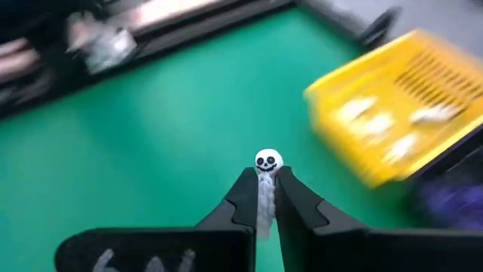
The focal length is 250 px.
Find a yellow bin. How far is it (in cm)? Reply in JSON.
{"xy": [396, 104], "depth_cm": 28.0}
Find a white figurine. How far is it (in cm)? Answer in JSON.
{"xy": [269, 161], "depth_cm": 10.9}
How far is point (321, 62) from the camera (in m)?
0.34
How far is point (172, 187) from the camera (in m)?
0.24
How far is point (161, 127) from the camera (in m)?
0.29
